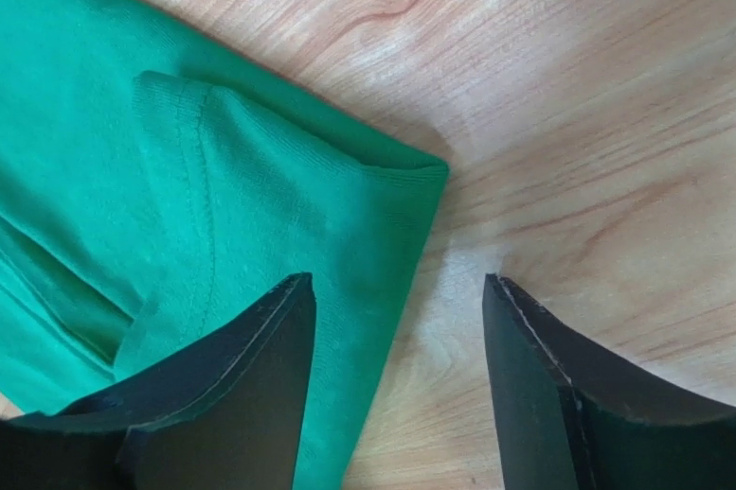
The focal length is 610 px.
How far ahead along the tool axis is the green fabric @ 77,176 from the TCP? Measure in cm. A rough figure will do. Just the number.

7

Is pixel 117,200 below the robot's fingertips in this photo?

no

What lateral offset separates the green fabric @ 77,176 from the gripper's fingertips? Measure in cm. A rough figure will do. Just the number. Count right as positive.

-11

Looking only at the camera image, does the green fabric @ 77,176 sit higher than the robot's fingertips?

yes

